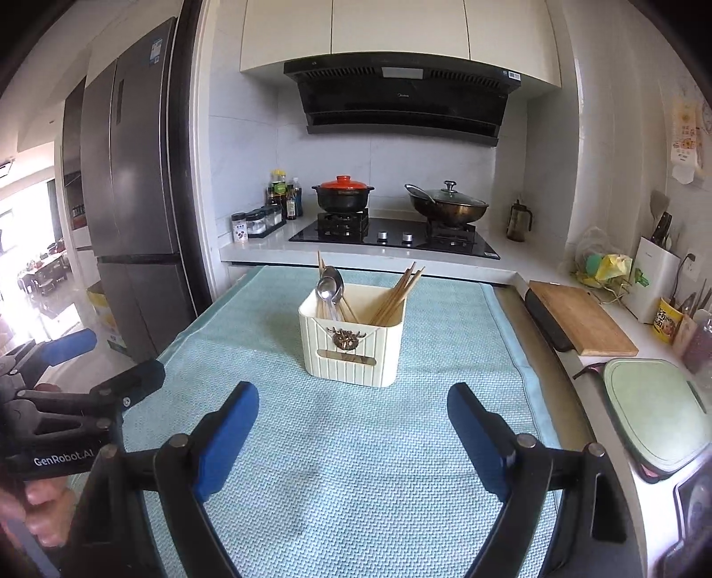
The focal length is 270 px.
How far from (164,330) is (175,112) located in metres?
0.994

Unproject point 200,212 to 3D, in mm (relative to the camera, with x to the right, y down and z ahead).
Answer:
(-513, -323, 783)

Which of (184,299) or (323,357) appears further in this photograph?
(184,299)

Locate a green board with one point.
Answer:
(654, 413)

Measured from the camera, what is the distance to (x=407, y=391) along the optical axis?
44.3 cm

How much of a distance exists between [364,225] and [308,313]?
0.739 m

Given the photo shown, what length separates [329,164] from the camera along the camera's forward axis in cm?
122.5

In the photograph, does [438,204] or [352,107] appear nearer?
[438,204]

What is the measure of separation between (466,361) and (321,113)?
1.140m

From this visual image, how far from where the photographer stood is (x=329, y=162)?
122.2 centimetres

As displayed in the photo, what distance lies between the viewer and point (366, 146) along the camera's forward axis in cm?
115.3

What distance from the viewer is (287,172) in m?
1.272

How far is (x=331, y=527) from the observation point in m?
0.243

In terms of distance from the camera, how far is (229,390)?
432 mm

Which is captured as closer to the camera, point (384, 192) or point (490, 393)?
point (490, 393)

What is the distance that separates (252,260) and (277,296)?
0.911ft

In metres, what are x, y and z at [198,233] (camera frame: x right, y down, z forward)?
(-0.534, -0.258, 0.821)

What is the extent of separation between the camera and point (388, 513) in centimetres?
26.0
